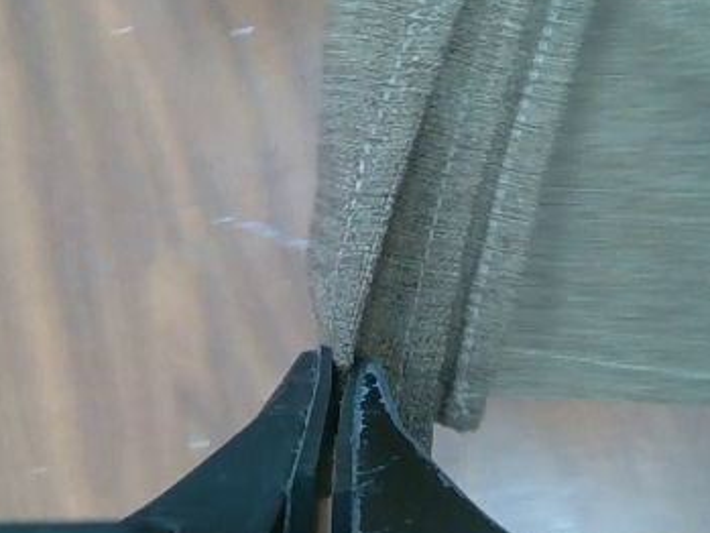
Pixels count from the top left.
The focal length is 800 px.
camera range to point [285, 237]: 8.7 in
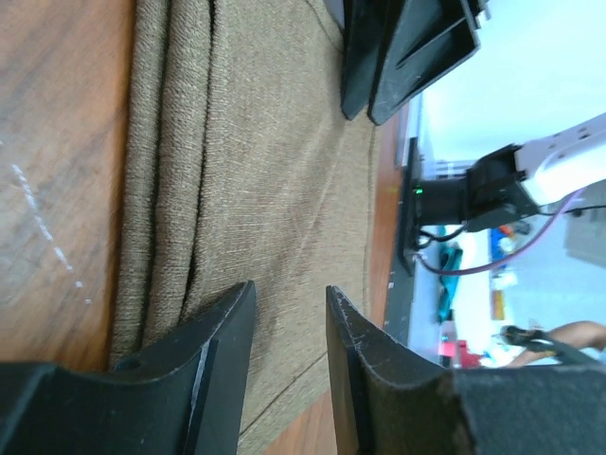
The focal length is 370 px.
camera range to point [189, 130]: 4.7 in
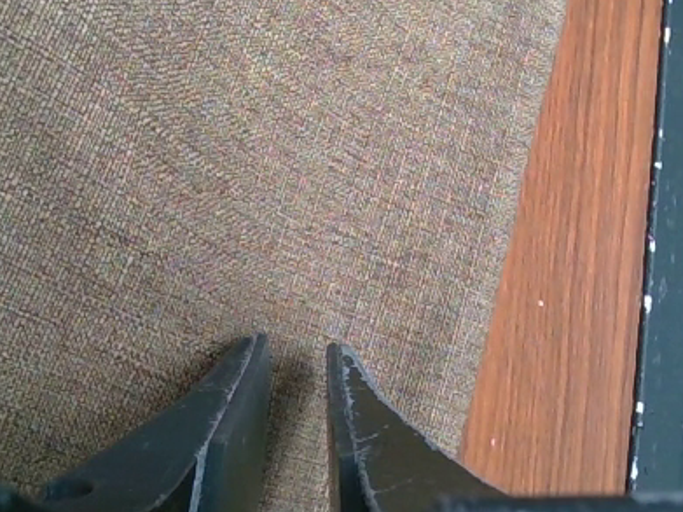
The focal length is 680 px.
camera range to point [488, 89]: 8.0 in
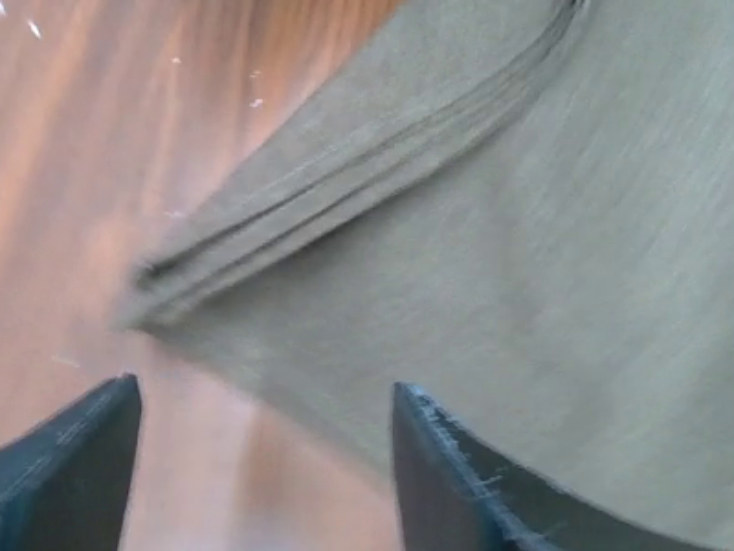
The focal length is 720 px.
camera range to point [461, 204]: 10.2 in
